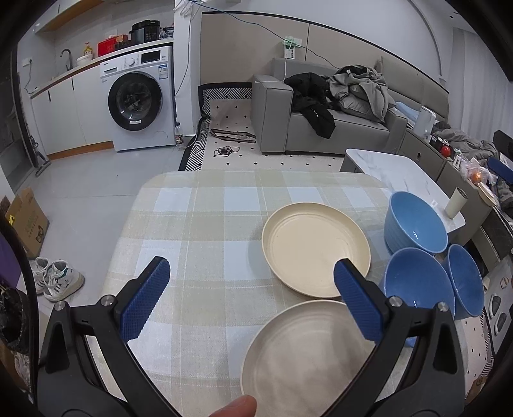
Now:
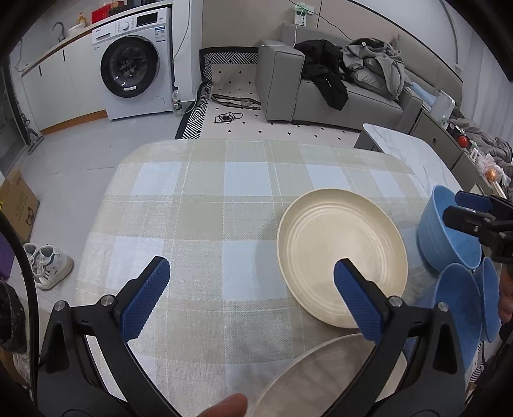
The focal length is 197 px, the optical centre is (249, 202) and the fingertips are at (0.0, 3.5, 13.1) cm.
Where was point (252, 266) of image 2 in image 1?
[245, 258]
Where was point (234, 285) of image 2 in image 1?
[233, 270]
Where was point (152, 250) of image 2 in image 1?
[172, 248]
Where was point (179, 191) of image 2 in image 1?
[191, 208]
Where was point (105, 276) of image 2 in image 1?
[134, 267]
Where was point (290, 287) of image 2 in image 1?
[275, 272]
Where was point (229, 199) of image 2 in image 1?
[228, 214]
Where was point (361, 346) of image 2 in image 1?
[339, 310]
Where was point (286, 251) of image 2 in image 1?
[269, 247]
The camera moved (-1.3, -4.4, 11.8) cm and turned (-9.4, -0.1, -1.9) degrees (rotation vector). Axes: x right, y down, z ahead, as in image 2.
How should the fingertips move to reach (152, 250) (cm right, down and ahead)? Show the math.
Same point in image 1: (172, 248)
Lens distortion: noticeable, but triangulation still works here
With the camera's turn undone = (172, 248) rotated by (9.4, 0.1, 1.9) degrees = (173, 212)
Parallax in y = 212 - 250 = -38 px
Pixels from centre = 212 - 202 = 10 px
Depth = (focal length × move down - pixels from centre × move ahead) / parallax = (197 × (-4.4) - 10 × 11.8) / (-38) = (-866.8 - 118) / (-38) = -984.8 / (-38) = 25.9 cm
Right of the camera ≈ -14.3 cm
Down from the camera ≈ 7.0 cm
From the fingertips = (right, down, depth) - fingertips = (-14.3, 7.0, 25.9) - (0.0, 3.5, 13.1) = (-14.3, 3.5, 12.8) cm
Between the fingers? no
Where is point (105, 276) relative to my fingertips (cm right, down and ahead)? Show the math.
Same point in image 1: (134, 267)
Lens distortion: too large to triangulate
Depth ≈ 21.8 cm
Right of the camera ≈ -21.4 cm
Down from the camera ≈ 10.9 cm
From the fingertips = (right, down, depth) - fingertips = (-21.4, 10.9, 21.8) - (0.0, 3.5, 13.1) = (-21.4, 7.4, 8.7) cm
Between the fingers? no
